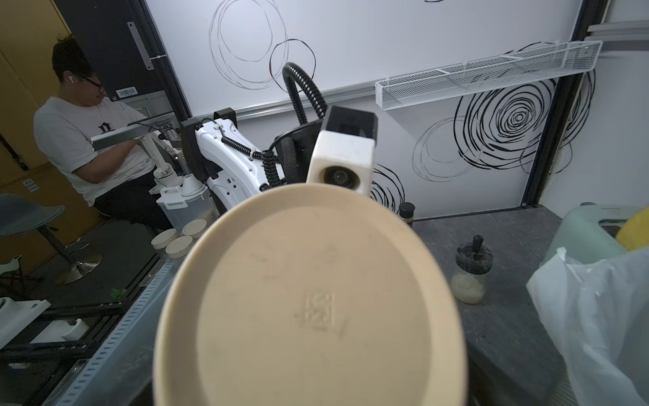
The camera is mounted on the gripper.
gripper has to go left to reach the white plastic bag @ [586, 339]? Reply YES or NO.
NO.

In image space from the wrist cam, does the gripper go up or down toward the white plastic bag?
down

Along the tool's pointing axis, how far past the tip is the white plastic bag? [millimetres] Just the number.
41

